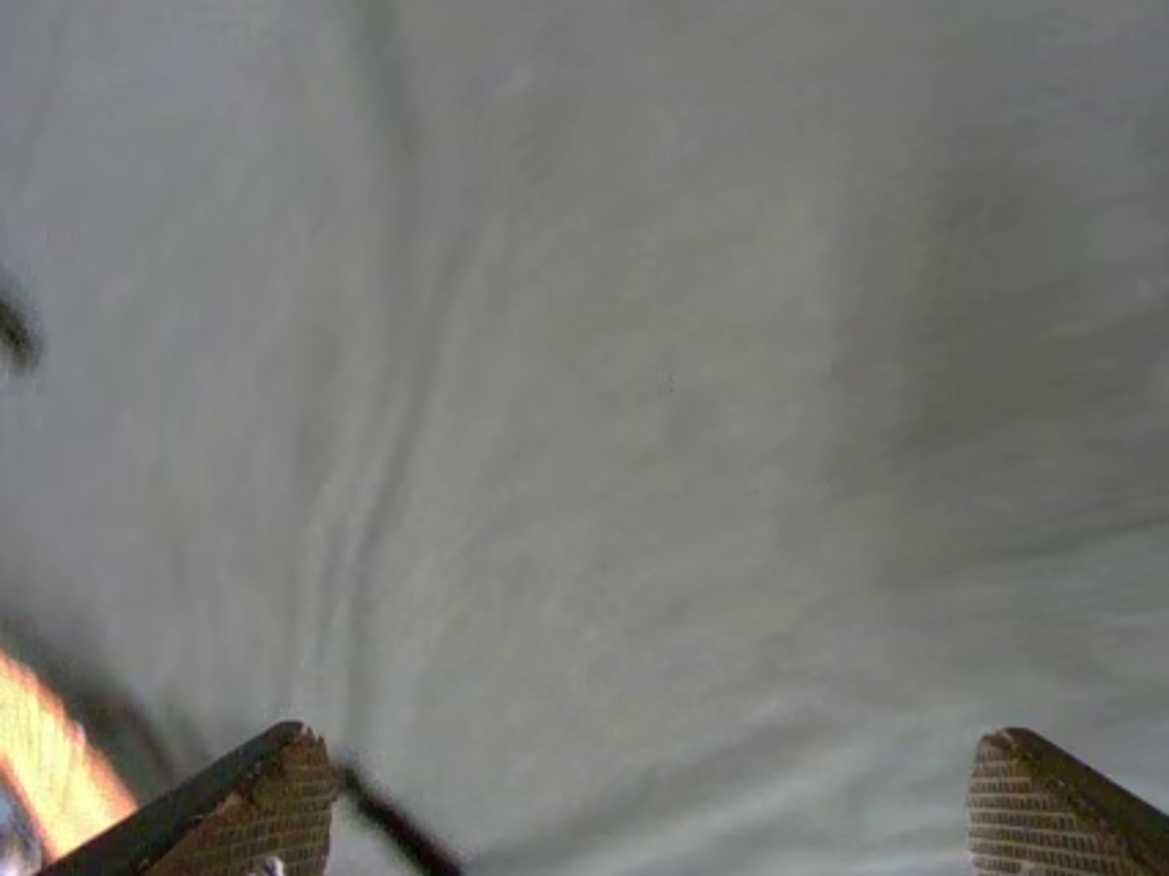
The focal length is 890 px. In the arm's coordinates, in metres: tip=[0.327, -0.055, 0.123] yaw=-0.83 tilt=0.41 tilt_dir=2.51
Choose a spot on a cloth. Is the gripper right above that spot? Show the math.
Cloth: pixel (769, 369)
Spot straight below the gripper: (883, 339)
Gap right in the picture ≈ -0.026 m
Gap up in the picture ≈ -0.013 m
Picture right, in the arm's axes = (cos(yaw), sin(yaw)) = (cos(-0.83), sin(-0.83)) = (0.675, -0.738)
Picture up, in the arm's axes = (-sin(yaw), cos(yaw)) = (0.738, 0.675)
Move = gap right × picture right + gap up × picture up = -0.026 × (0.675, -0.738) + (-0.013) × (0.738, 0.675) = (-0.027, 0.010) m
Goal = tip + move = (0.327, -0.055) + (-0.027, 0.010) = (0.300, -0.045) m
Length of the move = √((-0.027)² + 0.010²) = 0.029 m
Lined up (within 0.02 m)? 0.029 ≥ 0.02, so no
